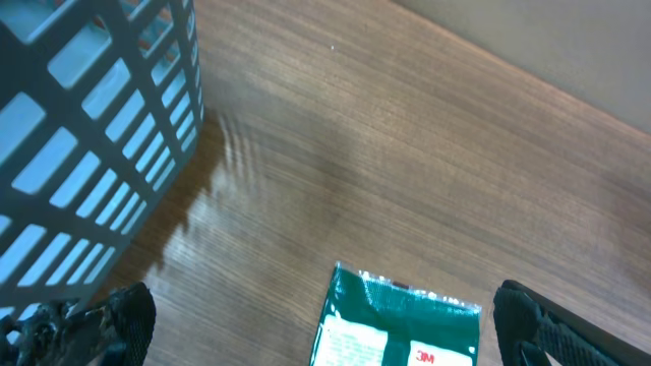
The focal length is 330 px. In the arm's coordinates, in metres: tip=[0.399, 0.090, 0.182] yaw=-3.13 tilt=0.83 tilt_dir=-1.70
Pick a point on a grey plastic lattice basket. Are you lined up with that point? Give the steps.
Grey plastic lattice basket: at (103, 105)
Spot straight below the gripper: (289, 307)
Error right in the picture ≈ -0.093 m
Error up in the picture ≈ 0.080 m
Picture right, in the arm's axes = (cos(yaw), sin(yaw)) = (cos(-3.13), sin(-3.13)) = (-1.000, -0.012)
Picture up, in the arm's axes = (-sin(yaw), cos(yaw)) = (0.012, -1.000)
Move = error right * picture right + error up * picture up = -0.093 * (-1.000, -0.012) + 0.080 * (0.012, -1.000) = (0.094, -0.079) m
New position = tip + move = (0.399, 0.090) + (0.094, -0.079) = (0.493, 0.011) m
Distance to move = sqrt(0.094^2 + (-0.079)^2) = 0.123 m
Lined up (within 0.02 m)? 0.123 >= 0.02, so no
